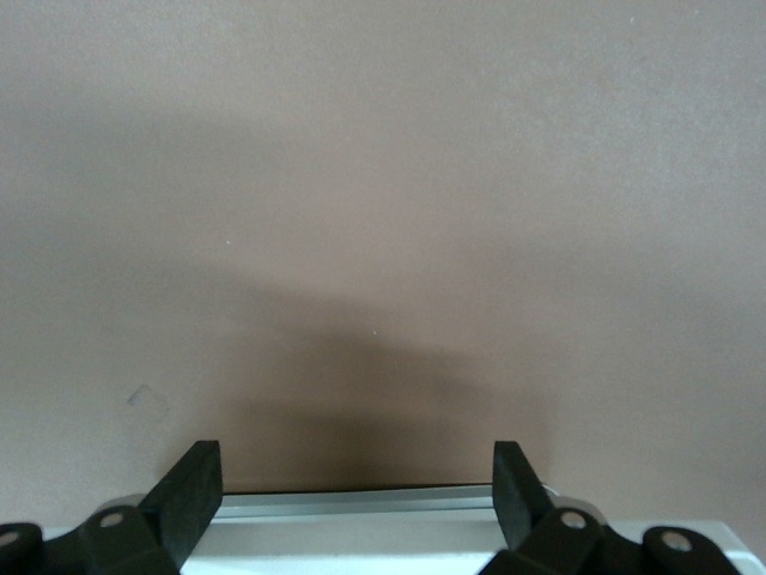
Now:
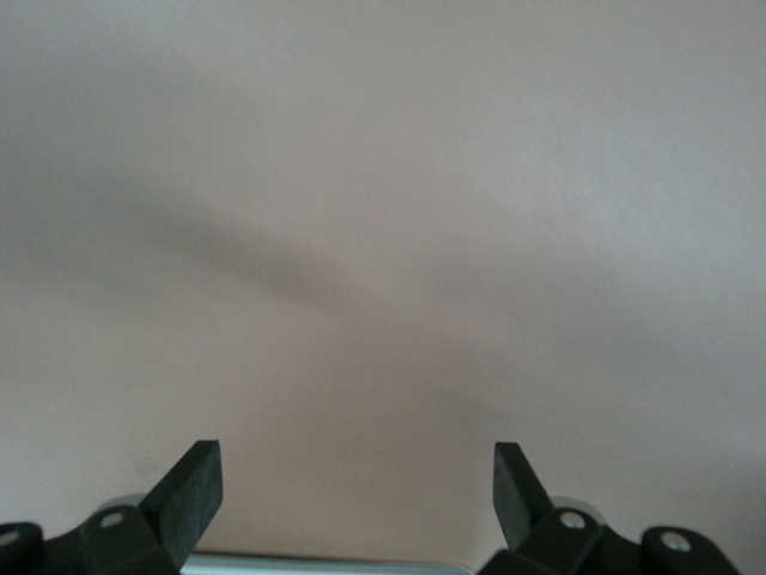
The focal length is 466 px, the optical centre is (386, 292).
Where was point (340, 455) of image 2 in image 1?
[359, 351]
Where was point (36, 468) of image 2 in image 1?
[22, 408]
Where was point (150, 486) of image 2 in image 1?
[147, 417]
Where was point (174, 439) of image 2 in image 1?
[160, 354]
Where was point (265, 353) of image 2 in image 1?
[242, 227]
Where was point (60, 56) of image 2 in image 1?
out of view
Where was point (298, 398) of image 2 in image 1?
[294, 281]
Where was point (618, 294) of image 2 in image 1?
[699, 63]
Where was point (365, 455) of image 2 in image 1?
[390, 347]
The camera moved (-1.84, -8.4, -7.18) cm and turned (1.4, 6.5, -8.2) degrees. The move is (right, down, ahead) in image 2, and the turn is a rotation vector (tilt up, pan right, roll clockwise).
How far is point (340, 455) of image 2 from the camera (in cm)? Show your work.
Same point in image 1: (359, 351)
Lens distortion: small
Without the rotation = (359, 351) rotated by (-1.4, -6.5, 8.2) degrees = (296, 355)
Parallax in y = 355 − 455 = -100 px
Pixels from centre = 355 − 292 = 63 px
Depth = (focal length × move down − pixels from centre × move ahead) / parallax = (466 × (-8.4) − 63 × (-7.18)) / (-100) = (-3914.4 − (-452.34)) / (-100) = -3462.06 / (-100) = 34.6 cm
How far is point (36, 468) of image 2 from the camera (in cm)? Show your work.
Same point in image 1: (22, 408)
Lens distortion: small
Without the rotation = (22, 408) rotated by (-1.4, -6.5, 8.2) degrees = (-90, 370)
Parallax in x = -90 − 36 = -126 px
Pixels from centre = -90 − 386 = -476 px
Depth = (focal length × move right − pixels from centre × move ahead) / parallax = (466 × (-1.84) − (-476) × (-7.18)) / (-126) = (-857.44 − 3417.68) / (-126) = -4275.12 / (-126) = 33.9 cm
